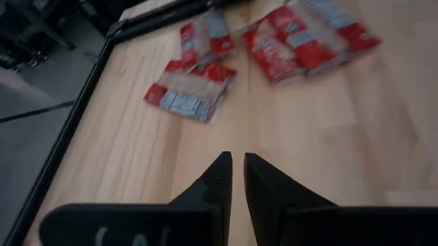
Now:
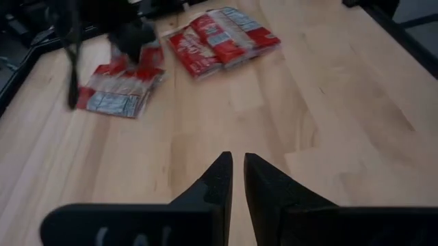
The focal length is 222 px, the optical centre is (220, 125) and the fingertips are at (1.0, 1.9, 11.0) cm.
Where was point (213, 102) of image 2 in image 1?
[294, 114]
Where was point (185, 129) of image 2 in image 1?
[262, 142]
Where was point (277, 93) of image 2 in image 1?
[376, 111]
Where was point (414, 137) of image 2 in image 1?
out of view
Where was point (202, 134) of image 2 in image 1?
[282, 151]
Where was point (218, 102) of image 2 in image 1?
[300, 114]
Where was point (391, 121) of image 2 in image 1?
out of view
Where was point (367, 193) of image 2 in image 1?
out of view
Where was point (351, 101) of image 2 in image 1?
out of view
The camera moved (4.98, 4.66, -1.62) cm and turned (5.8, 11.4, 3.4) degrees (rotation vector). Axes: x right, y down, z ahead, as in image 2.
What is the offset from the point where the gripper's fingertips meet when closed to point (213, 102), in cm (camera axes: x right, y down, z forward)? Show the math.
Same point in image 1: (294, 114)
Lens distortion: small
With the camera's turn undone = (294, 114) rotated by (-5.8, -11.4, -3.4) degrees = (247, 134)
Parallax in x = 247 − 213 = 34 px
Pixels from centre = 247 − 220 = 27 px
Depth = (focal length × move right − pixels from centre × move ahead) / parallax = (222 × 4.98 − 27 × (-1.62)) / 34 = (1105.56 − (-43.74)) / 34 = 1149.3 / 34 = 33.8 cm
Right of the camera = (x − centre x) × depth / focal length = (213 − 220) × 33.8 / 222 = -1.1 cm
Down from the camera = (y − centre y) × depth / focal length = (102 − 125) × 33.8 / 222 = -3.5 cm
From the fingertips = (right, down, depth) − fingertips = (-1.1, -3.5, 33.8) − (1.0, 1.9, 11.0) = (-2.1, -5.4, 22.8) cm
Between the fingers? no
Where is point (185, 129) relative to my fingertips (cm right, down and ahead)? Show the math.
Same point in image 1: (262, 142)
Lens distortion: small
With the camera's turn undone = (262, 142) rotated by (-5.8, -11.4, -3.4) degrees = (219, 163)
Parallax in x = 219 − 185 = 34 px
Pixels from centre = 219 − 220 = -1 px
Depth = (focal length × move right − pixels from centre × move ahead) / parallax = (222 × 4.98 − (-1) × (-1.62)) / 34 = (1105.56 − 1.62) / 34 = 1103.94 / 34 = 32.5 cm
Right of the camera = (x − centre x) × depth / focal length = (185 − 220) × 32.5 / 222 = -5.1 cm
Down from the camera = (y − centre y) × depth / focal length = (129 − 125) × 32.5 / 222 = 0.6 cm
From the fingertips = (right, down, depth) − fingertips = (-5.1, 0.6, 32.5) − (1.0, 1.9, 11.0) = (-6.1, -1.3, 21.5) cm
Between the fingers? no
